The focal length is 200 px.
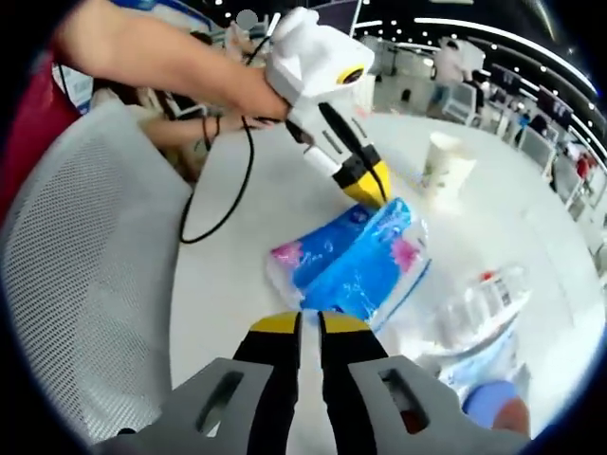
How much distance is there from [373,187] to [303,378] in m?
0.174

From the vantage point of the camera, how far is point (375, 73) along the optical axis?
11.859 feet

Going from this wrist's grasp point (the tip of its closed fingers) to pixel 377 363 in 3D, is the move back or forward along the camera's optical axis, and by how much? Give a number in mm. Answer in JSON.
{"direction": "back", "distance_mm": 73}

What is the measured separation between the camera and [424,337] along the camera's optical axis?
0.422 feet

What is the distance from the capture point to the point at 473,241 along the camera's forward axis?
194 millimetres

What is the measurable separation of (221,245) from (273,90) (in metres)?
0.160

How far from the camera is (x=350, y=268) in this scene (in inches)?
5.66

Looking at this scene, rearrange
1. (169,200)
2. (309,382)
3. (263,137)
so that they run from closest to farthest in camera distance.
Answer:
(309,382) < (169,200) < (263,137)

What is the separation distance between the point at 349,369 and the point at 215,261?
167mm

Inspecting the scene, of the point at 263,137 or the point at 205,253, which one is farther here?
the point at 263,137

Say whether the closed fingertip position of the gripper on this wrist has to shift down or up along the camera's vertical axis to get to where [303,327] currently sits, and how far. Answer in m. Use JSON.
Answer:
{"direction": "down", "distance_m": 0.026}

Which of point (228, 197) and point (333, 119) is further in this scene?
point (228, 197)

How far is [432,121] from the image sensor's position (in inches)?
20.07

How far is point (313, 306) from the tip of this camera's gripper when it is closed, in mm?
10

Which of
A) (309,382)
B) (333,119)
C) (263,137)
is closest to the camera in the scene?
(309,382)

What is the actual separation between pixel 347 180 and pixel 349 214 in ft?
0.125

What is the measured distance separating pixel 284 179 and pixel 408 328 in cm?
23.1

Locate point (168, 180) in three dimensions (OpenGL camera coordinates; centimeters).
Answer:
(-18.9, 5.9, -22.3)

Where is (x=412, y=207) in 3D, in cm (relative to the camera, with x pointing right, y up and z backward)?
(13.4, 2.1, -23.4)

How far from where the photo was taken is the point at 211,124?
0.380 meters

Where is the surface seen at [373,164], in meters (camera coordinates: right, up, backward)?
(0.064, 0.058, -0.183)

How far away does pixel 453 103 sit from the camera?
1.725 metres

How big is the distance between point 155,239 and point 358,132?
0.252 metres

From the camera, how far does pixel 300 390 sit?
4.25 inches

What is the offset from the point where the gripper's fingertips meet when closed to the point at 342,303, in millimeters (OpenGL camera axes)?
(15, -4, -11)

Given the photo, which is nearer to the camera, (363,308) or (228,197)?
(363,308)

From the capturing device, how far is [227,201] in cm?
24.2
